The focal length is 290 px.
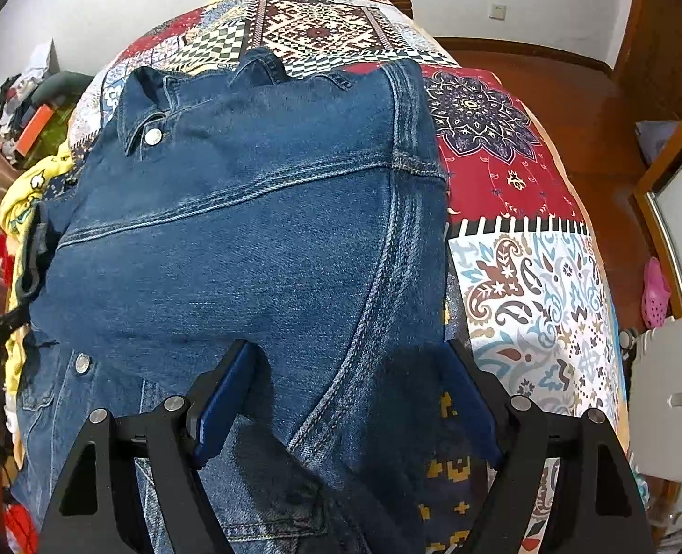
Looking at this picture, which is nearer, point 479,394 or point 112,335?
point 479,394

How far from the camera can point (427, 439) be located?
0.097m

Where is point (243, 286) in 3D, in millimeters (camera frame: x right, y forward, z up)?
(-44, 125, -4)

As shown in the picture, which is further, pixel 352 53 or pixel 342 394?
pixel 352 53

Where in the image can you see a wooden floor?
[573,103]

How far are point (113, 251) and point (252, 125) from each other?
0.437ft

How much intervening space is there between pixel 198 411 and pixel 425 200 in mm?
120

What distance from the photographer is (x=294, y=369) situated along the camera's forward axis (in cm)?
10.8

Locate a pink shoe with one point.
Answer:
(655, 292)

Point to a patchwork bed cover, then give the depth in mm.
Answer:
(531,280), 118 mm

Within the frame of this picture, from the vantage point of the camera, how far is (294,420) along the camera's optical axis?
10.1 centimetres

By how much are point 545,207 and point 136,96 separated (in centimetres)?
37.3

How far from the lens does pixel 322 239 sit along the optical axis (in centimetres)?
12.3

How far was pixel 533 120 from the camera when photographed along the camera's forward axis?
0.598ft

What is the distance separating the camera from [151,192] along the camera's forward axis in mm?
179

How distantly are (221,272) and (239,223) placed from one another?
1.08 inches

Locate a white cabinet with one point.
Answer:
(681, 407)

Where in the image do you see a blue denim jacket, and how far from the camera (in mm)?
(260, 224), 135 mm

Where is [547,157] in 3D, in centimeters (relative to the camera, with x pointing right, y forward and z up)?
(15.1, 15.8, 8.7)

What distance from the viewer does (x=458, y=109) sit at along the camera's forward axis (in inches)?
6.76

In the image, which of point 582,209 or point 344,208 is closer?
point 344,208

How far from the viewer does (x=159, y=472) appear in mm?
44
